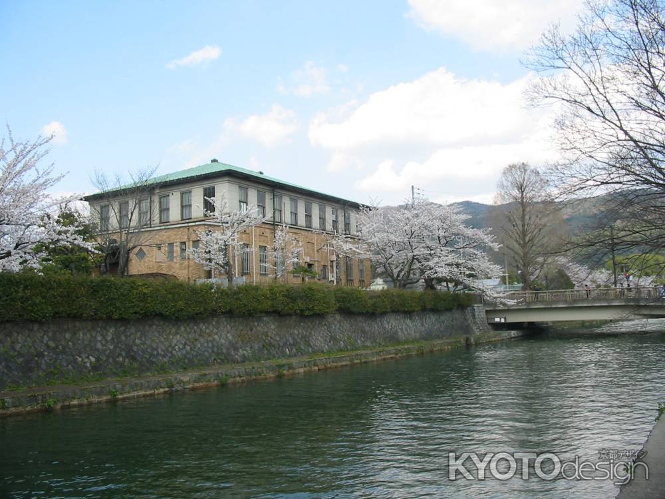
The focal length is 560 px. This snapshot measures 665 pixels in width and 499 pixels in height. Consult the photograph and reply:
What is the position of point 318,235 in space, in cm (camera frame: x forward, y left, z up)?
(4359, 112, 112)

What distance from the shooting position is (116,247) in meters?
34.7

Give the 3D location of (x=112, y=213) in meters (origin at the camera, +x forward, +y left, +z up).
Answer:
(37.22, 14.69, 2.37)

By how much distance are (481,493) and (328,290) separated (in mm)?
22240

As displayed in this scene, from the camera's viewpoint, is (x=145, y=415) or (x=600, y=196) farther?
(x=145, y=415)

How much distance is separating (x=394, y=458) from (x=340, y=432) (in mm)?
2503

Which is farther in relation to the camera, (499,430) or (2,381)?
(2,381)

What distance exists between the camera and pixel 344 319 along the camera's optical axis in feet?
103

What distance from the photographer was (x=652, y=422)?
39.0ft

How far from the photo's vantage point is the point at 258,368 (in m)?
22.4

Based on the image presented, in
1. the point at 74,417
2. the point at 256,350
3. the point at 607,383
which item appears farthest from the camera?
the point at 256,350

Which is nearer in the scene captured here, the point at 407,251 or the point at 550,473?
the point at 550,473

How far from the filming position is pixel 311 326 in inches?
1129

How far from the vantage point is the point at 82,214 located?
35.1 meters

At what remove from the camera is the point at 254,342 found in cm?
2495

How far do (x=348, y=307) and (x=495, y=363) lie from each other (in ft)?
28.6

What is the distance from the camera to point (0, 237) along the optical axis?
17.3m

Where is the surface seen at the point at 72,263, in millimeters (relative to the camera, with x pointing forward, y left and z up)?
(28766, 13378, -702)

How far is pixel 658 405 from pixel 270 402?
1032cm

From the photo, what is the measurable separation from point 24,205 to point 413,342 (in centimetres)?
2489

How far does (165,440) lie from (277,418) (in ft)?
10.00

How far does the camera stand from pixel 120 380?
1822 cm

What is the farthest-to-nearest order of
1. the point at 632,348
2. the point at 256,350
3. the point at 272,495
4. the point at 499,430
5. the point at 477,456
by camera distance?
the point at 632,348
the point at 256,350
the point at 499,430
the point at 477,456
the point at 272,495
